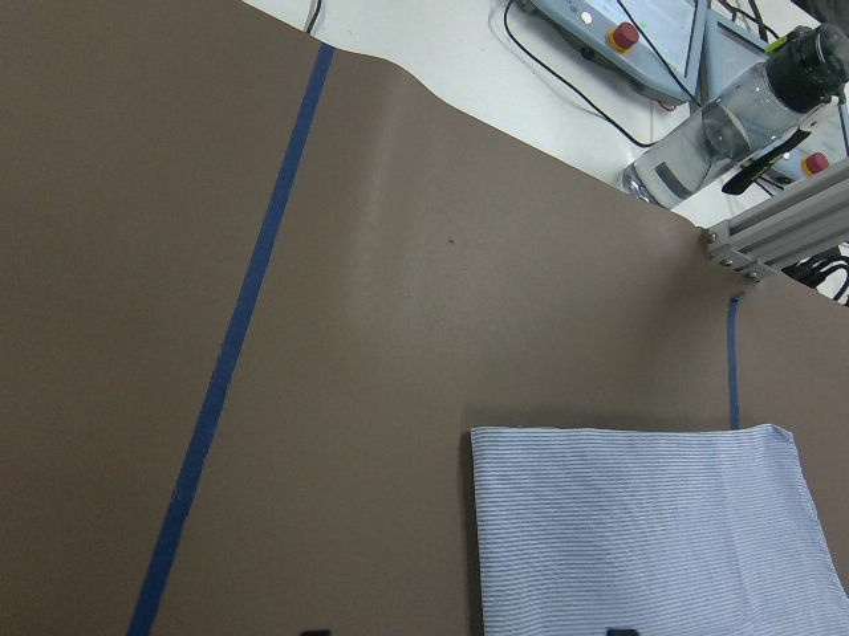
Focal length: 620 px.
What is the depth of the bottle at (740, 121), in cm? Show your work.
Physical size ≈ 6.6 cm
Opposite edges: (720, 93), (761, 149)
Size in pixels = √((761 - 720)² + (149 - 93)²) = 69 px
Distance from the camera = focal length × physical size / size in pixels = 620 × 6.6 / 69 = 59.3 cm
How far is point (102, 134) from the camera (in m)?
0.35
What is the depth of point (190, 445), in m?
0.32
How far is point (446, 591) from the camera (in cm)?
35.2
